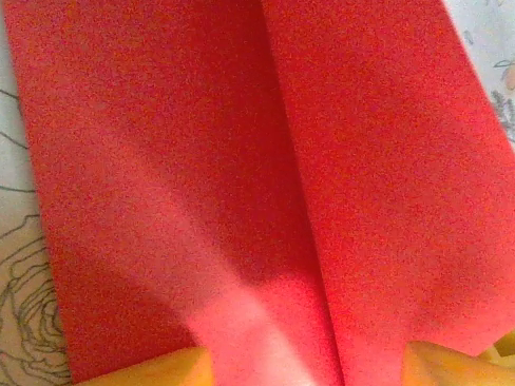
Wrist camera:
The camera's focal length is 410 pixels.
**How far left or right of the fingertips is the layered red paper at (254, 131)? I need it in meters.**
Left: 0.011m

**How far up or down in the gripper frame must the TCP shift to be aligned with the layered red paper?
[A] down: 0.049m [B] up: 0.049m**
[B] up: 0.049m

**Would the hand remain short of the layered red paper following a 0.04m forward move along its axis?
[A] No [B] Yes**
[A] No

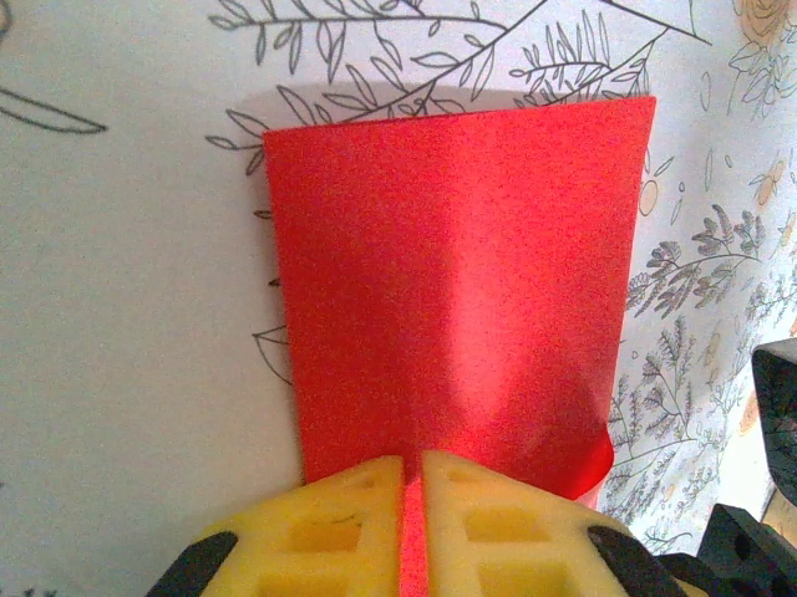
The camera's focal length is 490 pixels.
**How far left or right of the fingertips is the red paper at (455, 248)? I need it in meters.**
Right: 0.007m

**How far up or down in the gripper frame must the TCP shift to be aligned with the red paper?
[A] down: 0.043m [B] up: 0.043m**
[B] up: 0.043m

